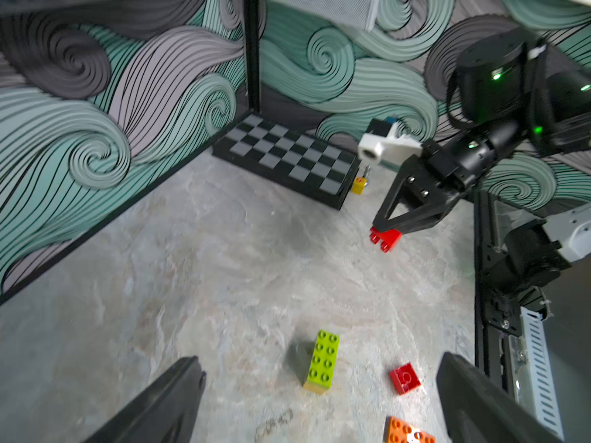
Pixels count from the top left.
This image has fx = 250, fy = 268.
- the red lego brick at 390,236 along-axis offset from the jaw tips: 7.7in
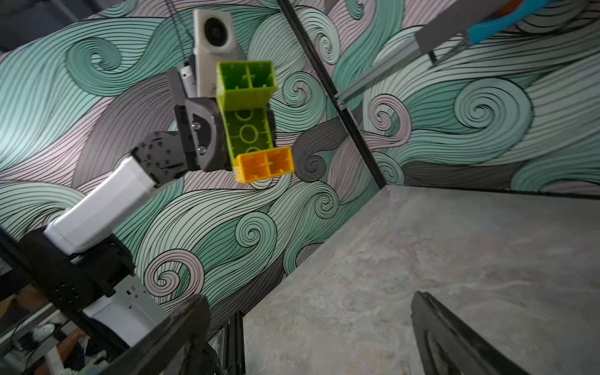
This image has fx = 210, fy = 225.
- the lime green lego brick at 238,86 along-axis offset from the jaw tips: 2.7in
